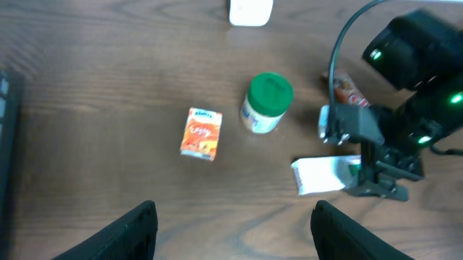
Where along the depth axis is the green-lidded jar, counting from the camera?
a: 25.8 in
b: 13.4 in
b
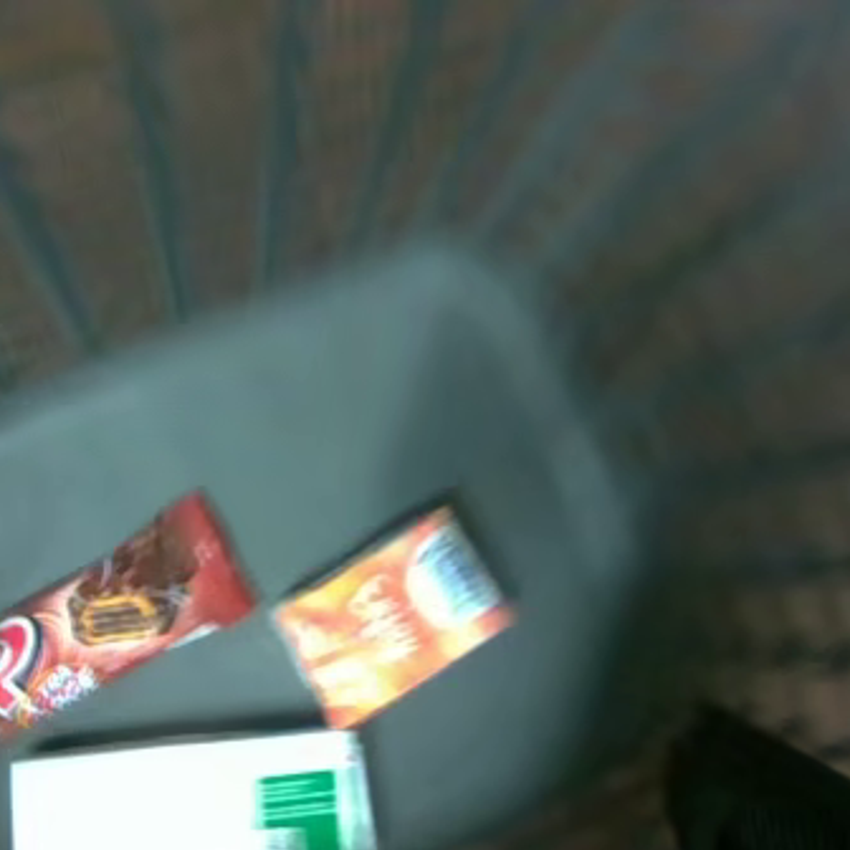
Where along the depth axis is the green label, counting from the camera?
a: 11.8 in
b: 6.2 in
a
